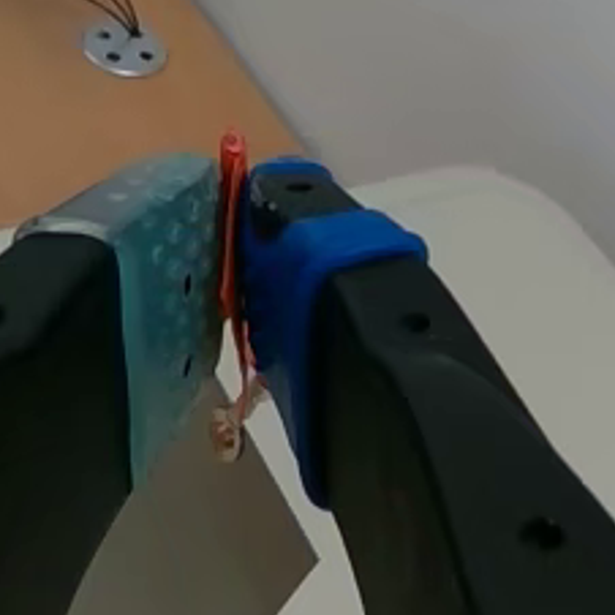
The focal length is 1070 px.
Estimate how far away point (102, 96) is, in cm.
89.3
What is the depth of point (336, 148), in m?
0.901
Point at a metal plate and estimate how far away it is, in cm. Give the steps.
Location: (123, 55)
Edges: (83, 39), (164, 61)
Span in pixels = √((164 − 83)² + (61 − 39)²) = 84 px
Actual span ≈ 7.4 cm
Distance = focal length × actual span / span in pixels = 1070 × 7.4 / 84 = 94.3 cm
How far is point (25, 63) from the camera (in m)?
0.891
